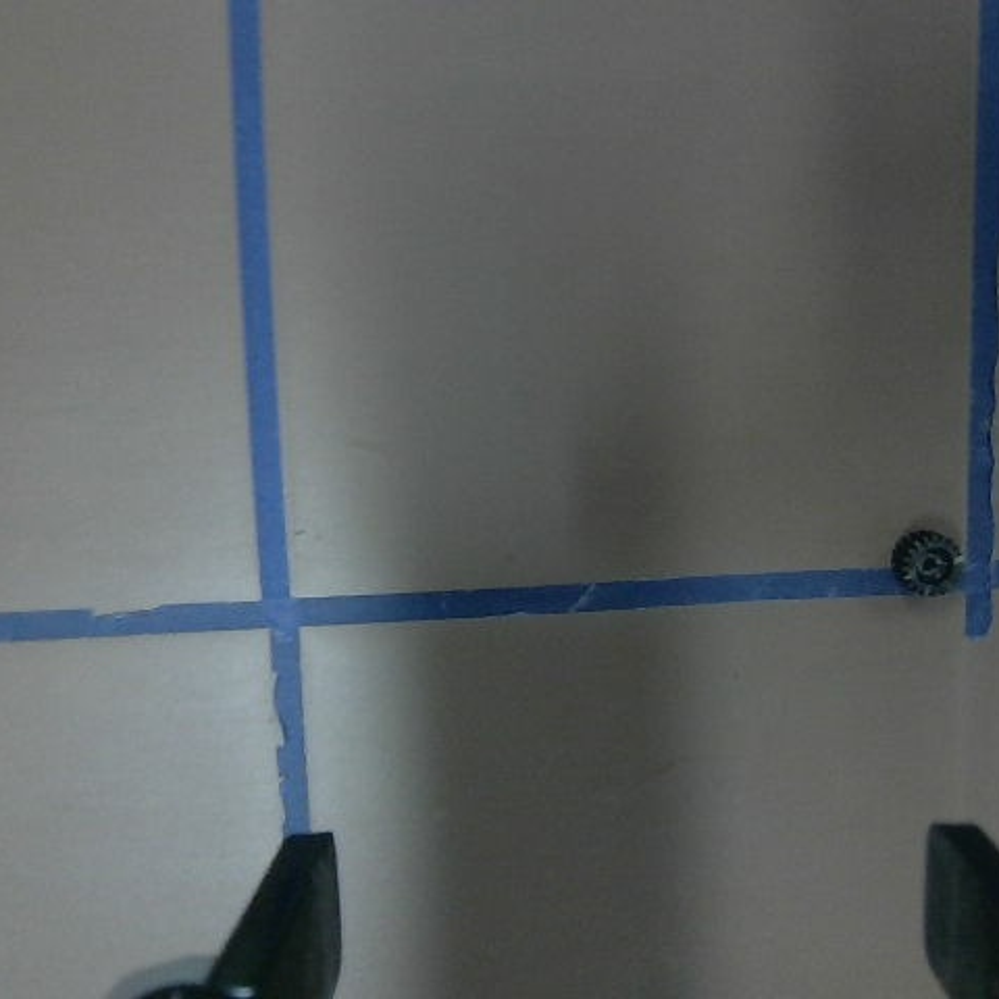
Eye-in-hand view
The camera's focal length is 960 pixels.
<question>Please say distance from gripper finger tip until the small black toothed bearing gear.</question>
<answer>~210 millimetres</answer>
